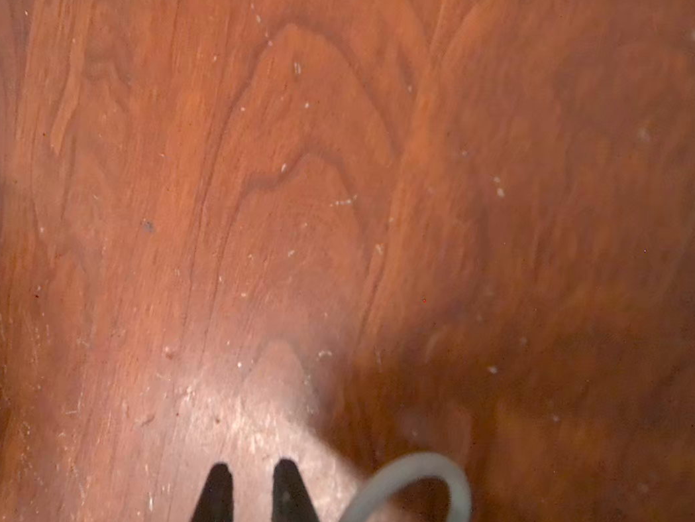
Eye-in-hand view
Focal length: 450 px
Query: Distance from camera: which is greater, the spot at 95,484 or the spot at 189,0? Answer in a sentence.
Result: Ranking the spot at 95,484 and the spot at 189,0 by depth, the farther comes out as the spot at 95,484.
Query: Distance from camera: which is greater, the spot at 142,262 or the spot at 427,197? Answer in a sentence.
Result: Ranking the spot at 142,262 and the spot at 427,197 by depth, the farther comes out as the spot at 142,262.
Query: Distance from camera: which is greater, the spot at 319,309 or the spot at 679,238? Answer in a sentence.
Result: Ranking the spot at 319,309 and the spot at 679,238 by depth, the farther comes out as the spot at 319,309.
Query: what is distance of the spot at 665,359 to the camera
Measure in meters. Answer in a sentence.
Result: The depth at the spot at 665,359 is 0.091 metres.
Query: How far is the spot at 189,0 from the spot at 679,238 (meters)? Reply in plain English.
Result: Straight-line distance, the spot at 189,0 to the spot at 679,238: 0.122 metres.
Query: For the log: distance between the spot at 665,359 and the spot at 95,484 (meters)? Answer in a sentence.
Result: The distance of the spot at 665,359 from the spot at 95,484 is about 0.157 metres.
